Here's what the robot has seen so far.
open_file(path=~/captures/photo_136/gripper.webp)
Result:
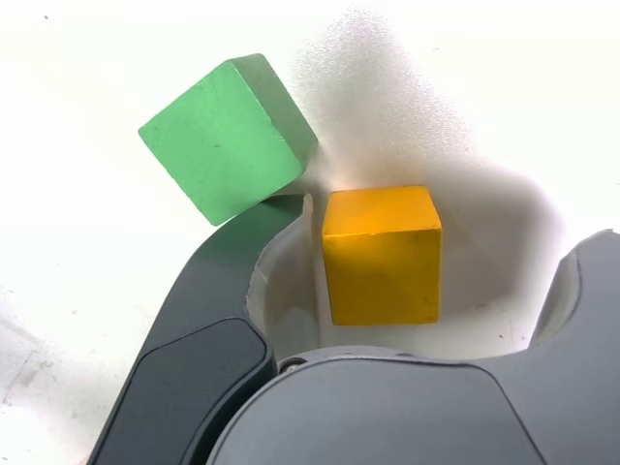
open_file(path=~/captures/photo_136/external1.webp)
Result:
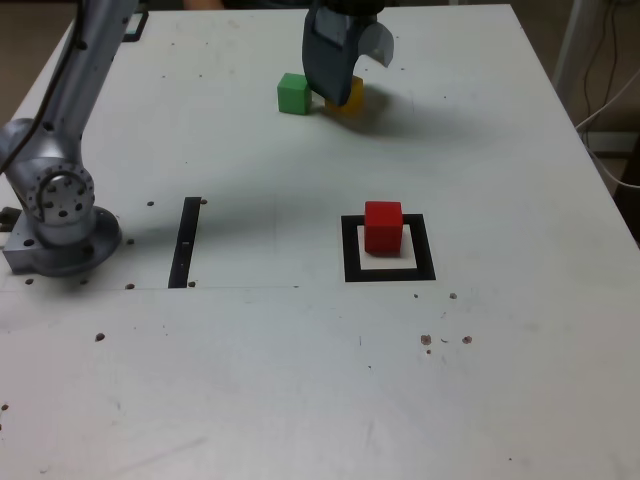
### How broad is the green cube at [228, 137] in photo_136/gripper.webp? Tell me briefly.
Approximately 2.1 inches.

